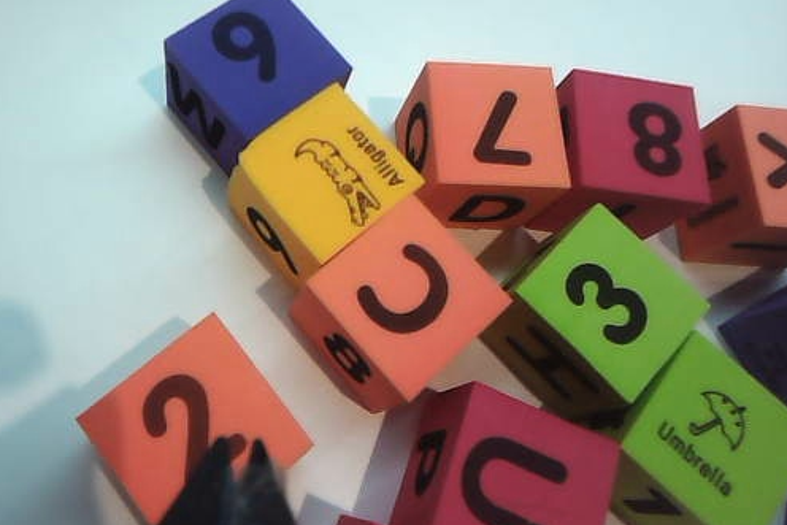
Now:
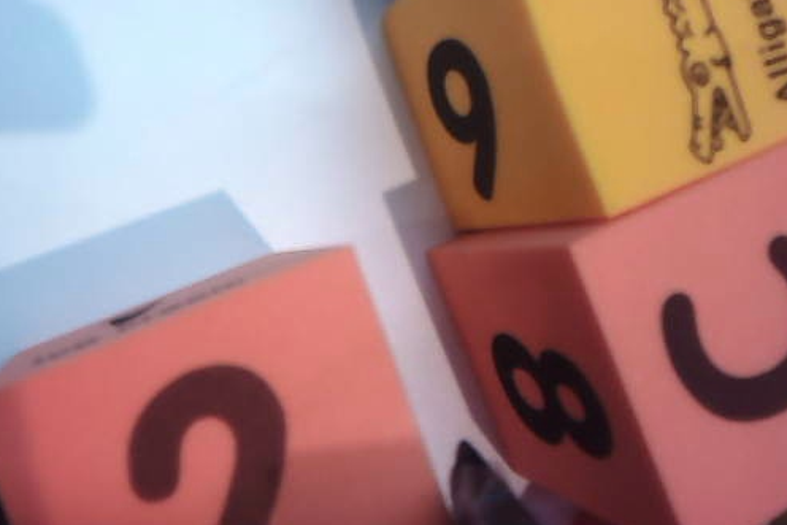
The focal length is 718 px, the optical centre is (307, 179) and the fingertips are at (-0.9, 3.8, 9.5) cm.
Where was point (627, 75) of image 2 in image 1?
[313, 201]
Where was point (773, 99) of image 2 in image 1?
[387, 186]
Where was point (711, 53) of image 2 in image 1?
[350, 177]
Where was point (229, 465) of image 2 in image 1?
[186, 415]
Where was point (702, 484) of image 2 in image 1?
[399, 366]
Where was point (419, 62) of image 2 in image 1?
[247, 219]
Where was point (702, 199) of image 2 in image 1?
[364, 241]
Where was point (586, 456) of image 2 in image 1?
[369, 378]
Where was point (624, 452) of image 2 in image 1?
[369, 366]
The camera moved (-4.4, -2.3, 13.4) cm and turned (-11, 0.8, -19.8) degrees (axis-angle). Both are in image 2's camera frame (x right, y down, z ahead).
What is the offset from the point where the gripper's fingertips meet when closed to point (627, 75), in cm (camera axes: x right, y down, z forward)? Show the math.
In image 1: (313, 201)
Lens distortion: small
Without the rotation = (313, 201) rotated by (11, -0.8, 19.8) degrees = (319, 64)
Shift in x = 319 − 627 = -308 px
Pixels from centre = 319 − 307 = 12 px
Depth = (focal length × move right − pixels from centre × move ahead) / shift = (718 × (-4.4) − 12 × 13.4) / (-308) = (-3159.2 − 160.8) / (-308) = -3320 / (-308) = 10.8 cm
Right of the camera = (x − centre x) × depth / focal length = (627 − 307) × 10.8 / 718 = 4.8 cm
Down from the camera = (y − centre y) × depth / focal length = (75 − 179) × 10.8 / 718 = -1.6 cm
From the fingertips = (right, down, depth) − fingertips = (4.8, -1.6, 10.8) − (-0.9, 3.8, 9.5) = (5.7, -5.4, 1.3) cm
Between the fingers? no
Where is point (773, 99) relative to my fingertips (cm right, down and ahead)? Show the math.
In image 1: (387, 186)
Lens distortion: small
Without the rotation = (387, 186) rotated by (11, -0.8, 19.8) degrees = (395, 75)
Shift in x = 395 − 773 = -378 px
Pixels from centre = 395 − 307 = 88 px
Depth = (focal length × move right − pixels from centre × move ahead) / shift = (718 × (-4.4) − 88 × 13.4) / (-378) = (-3159.2 − 1179.2) / (-378) = -4338.4 / (-378) = 11.5 cm
Right of the camera = (x − centre x) × depth / focal length = (773 − 307) × 11.5 / 718 = 7.5 cm
Down from the camera = (y − centre y) × depth / focal length = (99 − 179) × 11.5 / 718 = -1.3 cm
From the fingertips = (right, down, depth) − fingertips = (7.5, -1.3, 11.5) − (-0.9, 3.8, 9.5) = (8.4, -5.1, 2.0) cm
Between the fingers? no
